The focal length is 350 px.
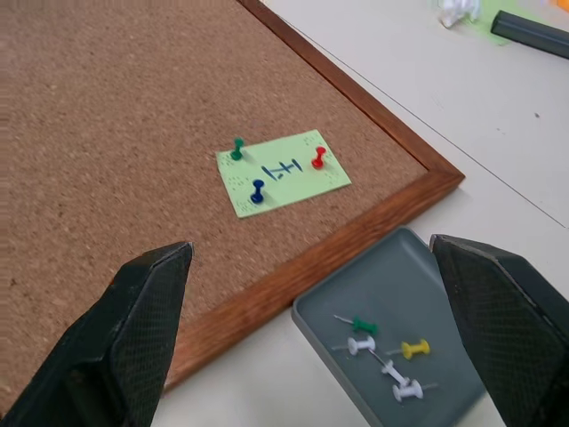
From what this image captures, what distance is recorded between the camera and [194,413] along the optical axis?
161mm

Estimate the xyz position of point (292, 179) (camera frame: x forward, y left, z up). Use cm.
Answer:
(22.6, -0.8, 2.2)

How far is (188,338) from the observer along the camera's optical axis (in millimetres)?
165

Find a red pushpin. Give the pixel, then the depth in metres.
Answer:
(319, 160), 0.231 metres

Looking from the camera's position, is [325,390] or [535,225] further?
[535,225]

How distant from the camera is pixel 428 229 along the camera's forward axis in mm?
237

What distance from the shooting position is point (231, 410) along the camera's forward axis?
0.16 m

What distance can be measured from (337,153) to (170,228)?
0.402 feet

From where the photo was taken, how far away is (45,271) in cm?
17.4

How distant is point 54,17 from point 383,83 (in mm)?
282

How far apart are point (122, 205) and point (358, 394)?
0.528ft

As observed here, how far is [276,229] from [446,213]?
0.13 metres

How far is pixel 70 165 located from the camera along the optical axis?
0.21 metres

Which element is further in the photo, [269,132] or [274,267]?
[269,132]

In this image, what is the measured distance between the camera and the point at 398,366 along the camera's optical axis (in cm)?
18.4

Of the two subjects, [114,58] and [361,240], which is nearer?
[361,240]

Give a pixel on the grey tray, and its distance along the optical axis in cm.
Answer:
(400, 268), 21.3 cm

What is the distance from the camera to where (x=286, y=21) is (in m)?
0.34

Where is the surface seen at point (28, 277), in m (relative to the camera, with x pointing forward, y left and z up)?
(0.172, 0.125, -0.031)
